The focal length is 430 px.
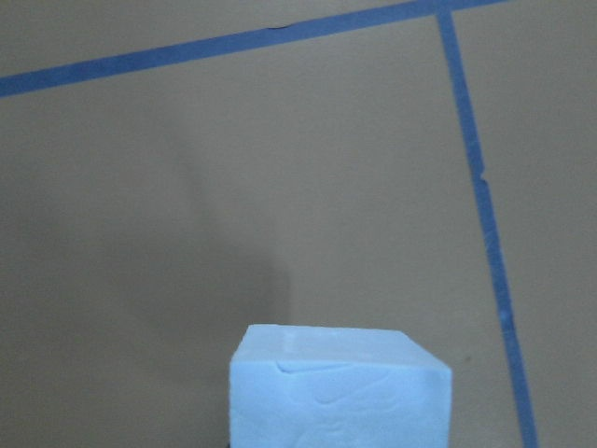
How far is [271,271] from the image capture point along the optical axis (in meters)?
0.242

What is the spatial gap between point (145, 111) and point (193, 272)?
90 mm

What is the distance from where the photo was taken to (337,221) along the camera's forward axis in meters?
0.248

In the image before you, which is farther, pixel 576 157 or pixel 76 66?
pixel 576 157

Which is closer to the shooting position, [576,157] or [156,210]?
[156,210]

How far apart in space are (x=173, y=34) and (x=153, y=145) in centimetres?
6.1

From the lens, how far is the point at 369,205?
251 mm

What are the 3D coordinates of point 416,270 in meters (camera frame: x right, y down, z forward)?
(0.069, 0.026, 0.255)

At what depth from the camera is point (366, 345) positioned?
0.146 m

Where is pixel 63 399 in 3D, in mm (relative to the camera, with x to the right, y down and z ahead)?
(-123, 91, 226)

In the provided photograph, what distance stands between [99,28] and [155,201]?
0.312ft

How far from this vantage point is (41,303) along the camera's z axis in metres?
0.222

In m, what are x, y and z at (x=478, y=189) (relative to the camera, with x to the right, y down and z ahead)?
(0.109, -0.022, 0.262)

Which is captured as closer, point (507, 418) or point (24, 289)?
point (24, 289)

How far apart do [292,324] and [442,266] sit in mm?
95

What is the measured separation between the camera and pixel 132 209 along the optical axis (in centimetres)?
23.0

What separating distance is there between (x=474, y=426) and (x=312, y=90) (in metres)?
0.221

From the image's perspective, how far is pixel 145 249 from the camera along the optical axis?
0.231m

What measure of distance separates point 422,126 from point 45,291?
0.226 meters

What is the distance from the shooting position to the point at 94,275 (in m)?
0.227

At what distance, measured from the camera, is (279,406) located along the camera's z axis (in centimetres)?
12.4
